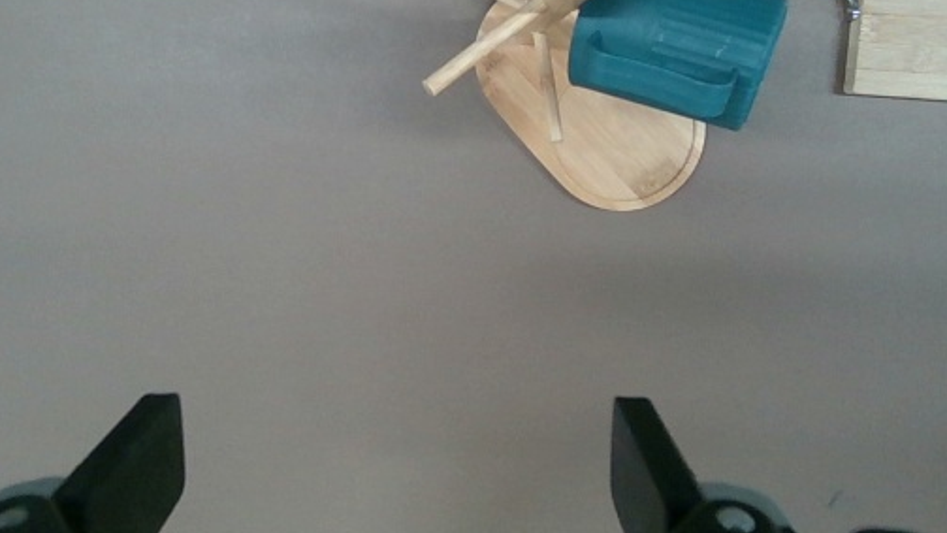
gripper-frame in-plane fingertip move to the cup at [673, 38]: right: 12.7 centimeters, up: 10.8 centimeters
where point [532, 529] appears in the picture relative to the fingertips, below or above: below
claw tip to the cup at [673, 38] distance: 27.4 centimeters
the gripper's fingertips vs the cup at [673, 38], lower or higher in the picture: lower
